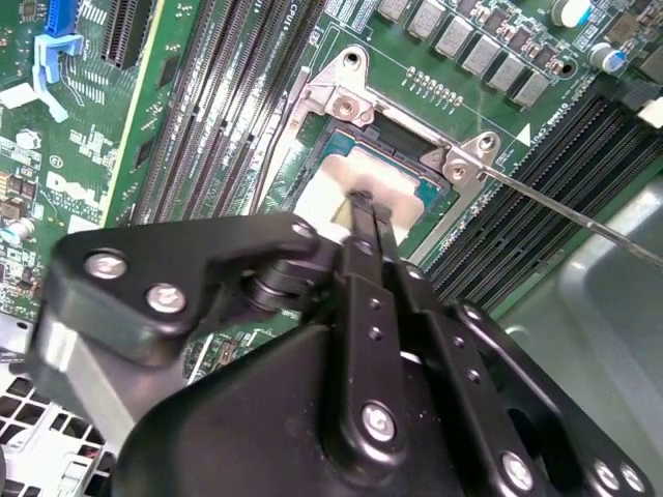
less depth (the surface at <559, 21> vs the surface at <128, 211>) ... The surface at <559, 21>
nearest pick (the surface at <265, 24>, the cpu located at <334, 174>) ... The surface at <265, 24>
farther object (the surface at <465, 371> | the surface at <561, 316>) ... The surface at <561, 316>
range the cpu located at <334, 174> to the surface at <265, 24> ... 53 millimeters
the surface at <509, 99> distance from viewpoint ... 138 millimeters
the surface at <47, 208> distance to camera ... 170 millimeters
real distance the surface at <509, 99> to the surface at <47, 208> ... 185 millimeters
